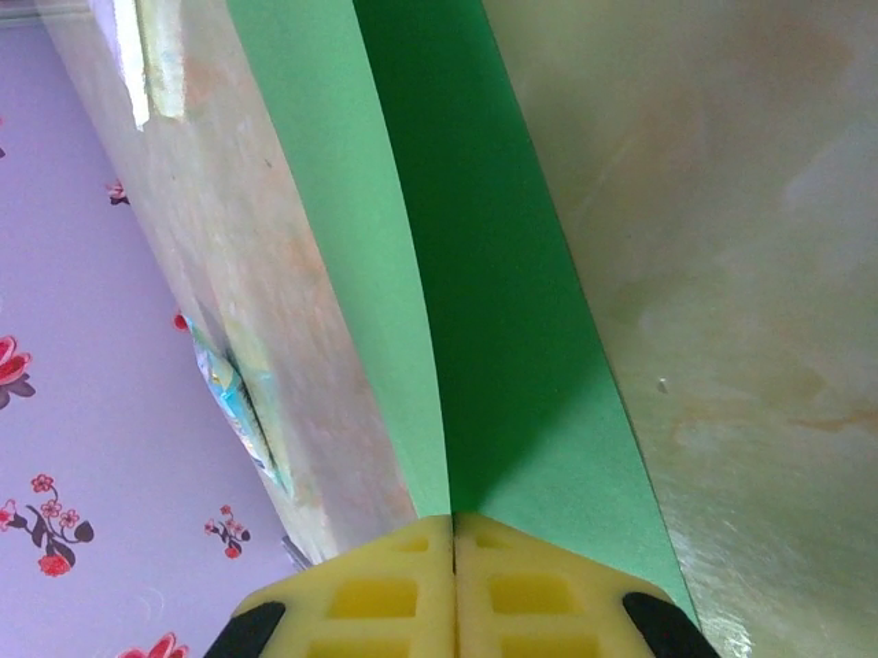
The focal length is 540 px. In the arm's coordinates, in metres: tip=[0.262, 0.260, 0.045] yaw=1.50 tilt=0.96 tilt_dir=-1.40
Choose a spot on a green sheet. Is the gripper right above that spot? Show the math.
Green sheet: pixel (543, 458)
Where the gripper would land: (574, 456)
Gap right in the picture ≈ -0.007 m
Gap up in the picture ≈ -0.008 m
Picture right, in the arm's axes = (cos(yaw), sin(yaw)) = (cos(1.50), sin(1.50)) = (0.071, 0.997)
Picture up, in the arm's axes = (-sin(yaw), cos(yaw)) = (-0.997, 0.071)
Move = gap right × picture right + gap up × picture up = -0.007 × (0.071, 0.997) + (-0.008) × (-0.997, 0.071) = (0.007, -0.008) m
New position = tip + move = (0.262, 0.260) + (0.007, -0.008) = (0.269, 0.252) m
Length of the move = √(0.007² + (-0.008)²) = 0.011 m
Lined up (within 0.02 m)? 0.011 < 0.02, so yes
